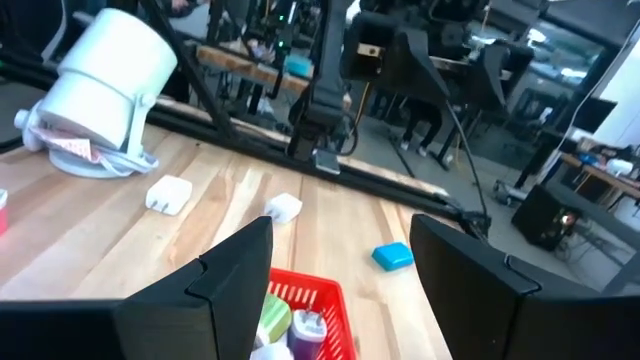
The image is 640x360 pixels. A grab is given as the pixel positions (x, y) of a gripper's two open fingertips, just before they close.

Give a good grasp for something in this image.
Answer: [[378, 269], [408, 252]]

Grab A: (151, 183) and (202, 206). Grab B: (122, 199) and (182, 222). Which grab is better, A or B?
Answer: A

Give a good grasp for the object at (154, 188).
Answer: [[140, 190], [200, 209]]

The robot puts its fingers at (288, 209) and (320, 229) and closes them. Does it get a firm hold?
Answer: No

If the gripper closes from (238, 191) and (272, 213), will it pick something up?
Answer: No

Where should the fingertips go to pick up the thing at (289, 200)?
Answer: [[264, 202], [299, 223]]

